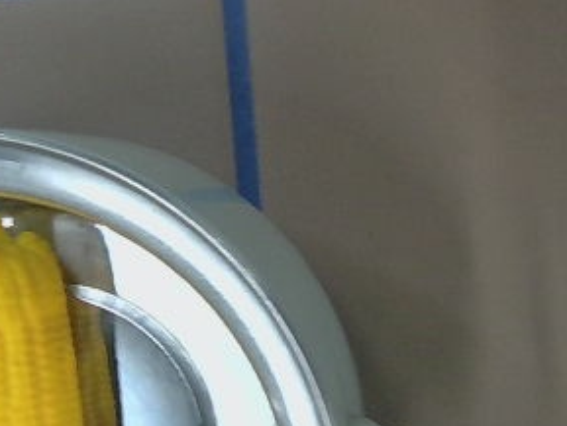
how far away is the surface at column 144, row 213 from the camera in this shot ~26.5 centimetres
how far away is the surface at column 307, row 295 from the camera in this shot ~31.6 centimetres
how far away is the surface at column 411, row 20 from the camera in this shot ~38.9 centimetres
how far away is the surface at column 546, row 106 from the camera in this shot ~38.5 centimetres
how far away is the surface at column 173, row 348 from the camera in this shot ~35.5 centimetres
